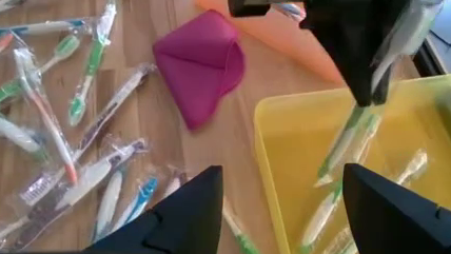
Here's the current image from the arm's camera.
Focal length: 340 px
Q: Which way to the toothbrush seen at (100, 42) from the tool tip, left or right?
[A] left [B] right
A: [A] left
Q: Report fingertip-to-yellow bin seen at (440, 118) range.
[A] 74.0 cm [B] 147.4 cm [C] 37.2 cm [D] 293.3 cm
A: [C] 37.2 cm
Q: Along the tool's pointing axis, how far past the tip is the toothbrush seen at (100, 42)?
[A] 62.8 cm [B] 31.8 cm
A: [B] 31.8 cm
